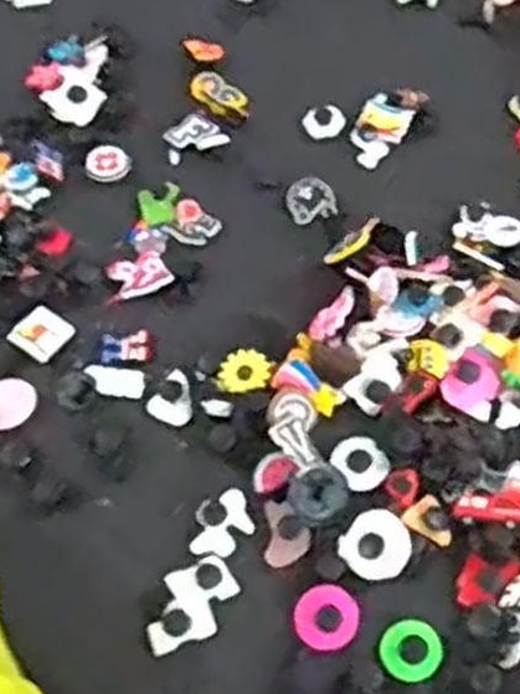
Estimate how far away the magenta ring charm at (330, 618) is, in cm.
41.4
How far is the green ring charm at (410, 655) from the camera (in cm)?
40.7
